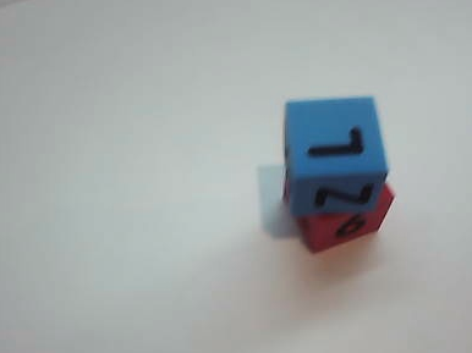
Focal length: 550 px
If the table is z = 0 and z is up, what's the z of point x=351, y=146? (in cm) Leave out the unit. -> 10.1
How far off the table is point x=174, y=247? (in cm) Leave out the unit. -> 0.0
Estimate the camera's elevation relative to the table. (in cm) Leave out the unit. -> 35.3
